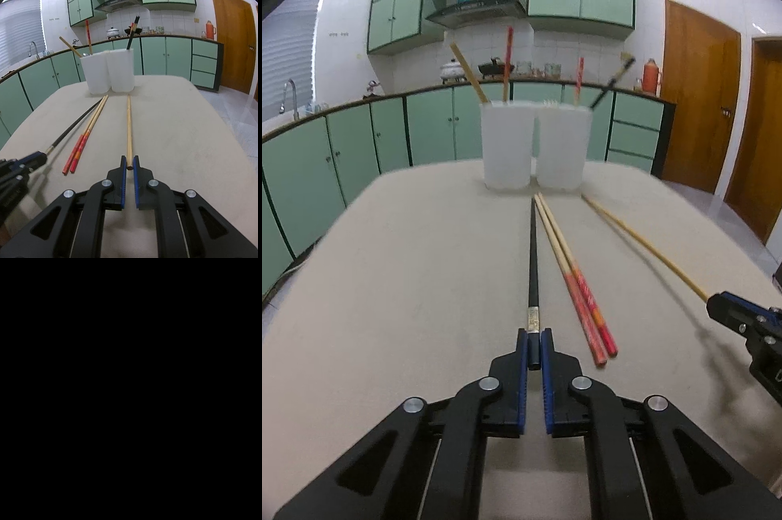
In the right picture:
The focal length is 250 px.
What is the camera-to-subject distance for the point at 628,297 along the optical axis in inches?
7.12

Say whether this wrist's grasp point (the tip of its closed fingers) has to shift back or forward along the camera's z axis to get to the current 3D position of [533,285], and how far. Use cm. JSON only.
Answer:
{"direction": "forward", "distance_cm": 4.4}

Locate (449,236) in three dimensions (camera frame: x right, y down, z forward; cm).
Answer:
(-7.5, -2.4, 24.3)

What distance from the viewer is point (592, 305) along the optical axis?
0.548 ft

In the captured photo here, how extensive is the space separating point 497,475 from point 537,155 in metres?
0.368

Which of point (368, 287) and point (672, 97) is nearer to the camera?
point (368, 287)

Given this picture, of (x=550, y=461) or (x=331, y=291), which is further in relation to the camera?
(x=331, y=291)

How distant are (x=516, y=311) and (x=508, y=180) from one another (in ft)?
0.714

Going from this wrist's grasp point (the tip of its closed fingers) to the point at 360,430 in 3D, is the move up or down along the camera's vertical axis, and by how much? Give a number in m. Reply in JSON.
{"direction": "down", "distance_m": 0.054}

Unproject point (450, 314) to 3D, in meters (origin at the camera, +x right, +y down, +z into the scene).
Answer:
(-0.051, 0.038, 0.166)

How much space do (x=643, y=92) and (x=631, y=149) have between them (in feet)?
1.675

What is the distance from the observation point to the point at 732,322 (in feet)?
0.357

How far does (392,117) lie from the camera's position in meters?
1.519

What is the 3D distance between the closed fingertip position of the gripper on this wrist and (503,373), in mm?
49

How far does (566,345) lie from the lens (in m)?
0.147

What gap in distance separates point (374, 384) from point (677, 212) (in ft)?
1.361

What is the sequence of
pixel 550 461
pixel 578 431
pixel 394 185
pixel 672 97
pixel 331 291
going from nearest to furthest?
1. pixel 578 431
2. pixel 550 461
3. pixel 331 291
4. pixel 394 185
5. pixel 672 97

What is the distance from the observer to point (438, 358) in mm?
137

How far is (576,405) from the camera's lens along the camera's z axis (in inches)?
2.55

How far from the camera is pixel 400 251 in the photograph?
0.224 metres

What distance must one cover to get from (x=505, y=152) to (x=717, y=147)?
266.1 cm

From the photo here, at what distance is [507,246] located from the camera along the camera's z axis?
230 millimetres

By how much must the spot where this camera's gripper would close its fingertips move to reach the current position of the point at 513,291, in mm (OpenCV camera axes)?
(-12, -17, 56)

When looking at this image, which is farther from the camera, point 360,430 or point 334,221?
point 334,221

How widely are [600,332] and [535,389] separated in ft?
0.190

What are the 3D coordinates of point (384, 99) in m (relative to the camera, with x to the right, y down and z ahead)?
(-1.064, -1.234, 1.359)

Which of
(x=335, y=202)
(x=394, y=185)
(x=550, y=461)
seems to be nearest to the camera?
(x=550, y=461)
